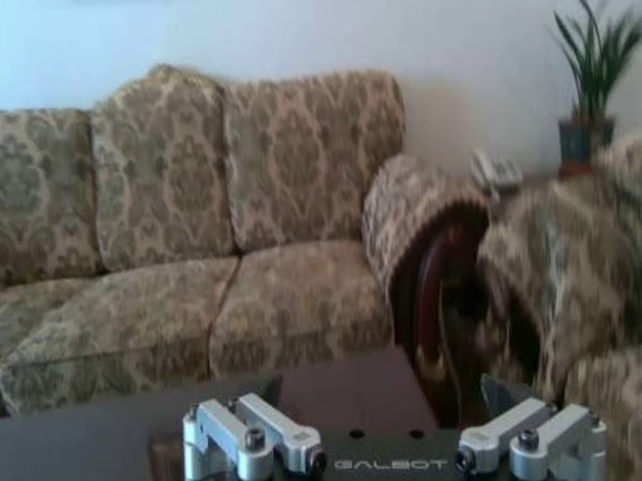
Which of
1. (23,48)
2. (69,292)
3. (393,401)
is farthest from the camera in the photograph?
(23,48)

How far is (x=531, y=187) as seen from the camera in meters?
1.714

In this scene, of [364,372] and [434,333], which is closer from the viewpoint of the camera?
[364,372]

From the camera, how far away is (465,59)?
193.8cm

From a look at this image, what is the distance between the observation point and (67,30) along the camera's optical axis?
1868mm

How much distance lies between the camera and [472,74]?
1.951 meters

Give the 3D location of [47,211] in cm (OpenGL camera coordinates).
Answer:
(-106.2, 8.5, -167.2)

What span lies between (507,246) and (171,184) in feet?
4.242

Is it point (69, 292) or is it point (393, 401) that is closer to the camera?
point (393, 401)

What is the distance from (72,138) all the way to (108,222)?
28.1 cm

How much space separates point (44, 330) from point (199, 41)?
43.91 inches

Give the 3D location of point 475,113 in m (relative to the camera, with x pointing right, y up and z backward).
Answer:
(0.773, 0.478, -1.981)

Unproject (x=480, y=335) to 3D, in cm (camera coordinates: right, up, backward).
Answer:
(49.1, -21.8, -121.0)

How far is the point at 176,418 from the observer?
0.735m

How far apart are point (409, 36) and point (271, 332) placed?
1.324 meters

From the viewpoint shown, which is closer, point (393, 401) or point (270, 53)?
point (393, 401)

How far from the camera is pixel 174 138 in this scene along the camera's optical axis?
1683 mm

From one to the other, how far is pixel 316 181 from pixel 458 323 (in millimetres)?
728

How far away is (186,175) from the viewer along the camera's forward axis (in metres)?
1.688

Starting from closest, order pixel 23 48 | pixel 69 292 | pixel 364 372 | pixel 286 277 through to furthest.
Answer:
pixel 364 372 → pixel 286 277 → pixel 69 292 → pixel 23 48

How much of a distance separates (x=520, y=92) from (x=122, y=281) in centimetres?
189.8

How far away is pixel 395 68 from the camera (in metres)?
1.929

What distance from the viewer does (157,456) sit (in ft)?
2.157
